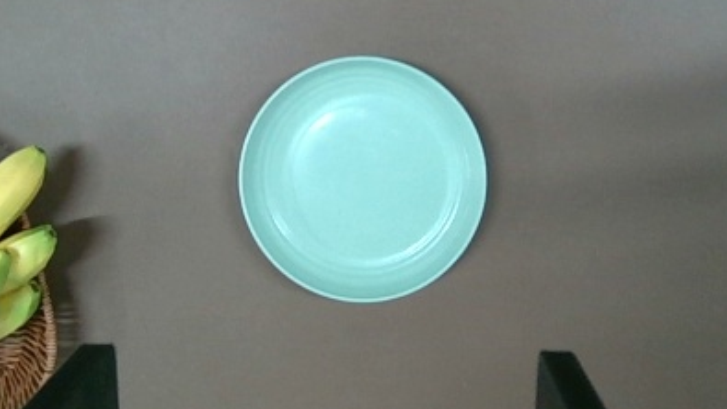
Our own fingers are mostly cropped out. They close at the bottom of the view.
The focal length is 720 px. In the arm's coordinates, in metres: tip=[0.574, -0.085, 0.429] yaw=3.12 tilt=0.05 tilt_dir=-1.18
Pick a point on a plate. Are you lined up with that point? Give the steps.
Plate: at (361, 175)
Going straight down, the gripper lands at: (372, 174)
Error right in the picture ≈ -0.010 m
Error up in the picture ≈ -0.001 m
Picture right, in the arm's axes = (cos(yaw), sin(yaw)) = (cos(3.12), sin(3.12)) = (-1.000, 0.022)
Picture up, in the arm's axes = (-sin(yaw), cos(yaw)) = (-0.022, -1.000)
Move = error right × picture right + error up × picture up = -0.010 × (-1.000, 0.022) + (-0.001) × (-0.022, -1.000) = (0.010, 0.001) m
Target = tip + move = (0.574, -0.085) + (0.010, 0.001) = (0.584, -0.084) m
Length of the move = √(0.010² + 0.001²) = 0.010 m
Lined up (within 0.02 m)? 0.010 < 0.02, so yes
